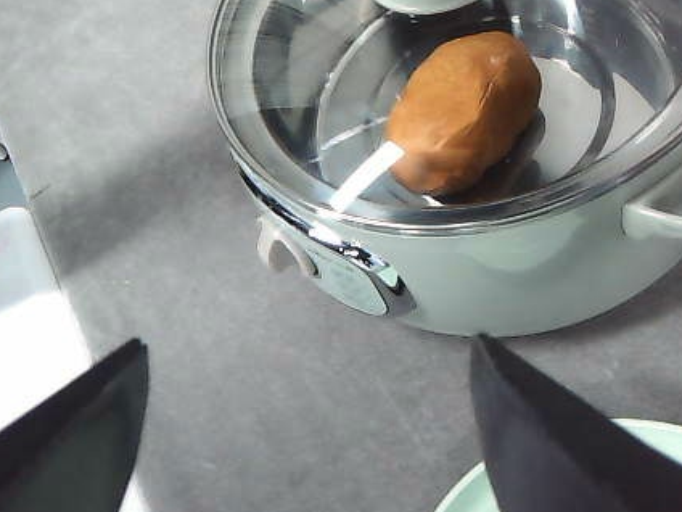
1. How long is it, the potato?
9.0cm.
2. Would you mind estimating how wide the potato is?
6.0cm.
